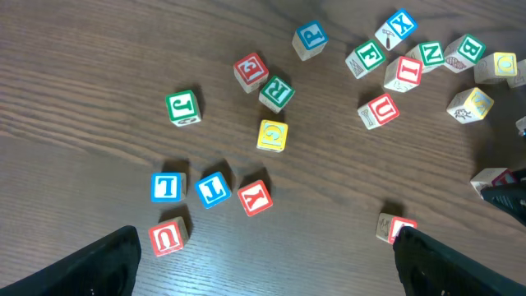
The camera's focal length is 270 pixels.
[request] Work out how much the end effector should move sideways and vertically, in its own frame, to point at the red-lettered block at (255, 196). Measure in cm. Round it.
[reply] 1 cm left, 10 cm down
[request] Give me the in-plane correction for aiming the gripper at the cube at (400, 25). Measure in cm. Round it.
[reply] 16 cm right, 6 cm up
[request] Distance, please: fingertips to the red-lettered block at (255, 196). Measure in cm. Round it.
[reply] 19 cm
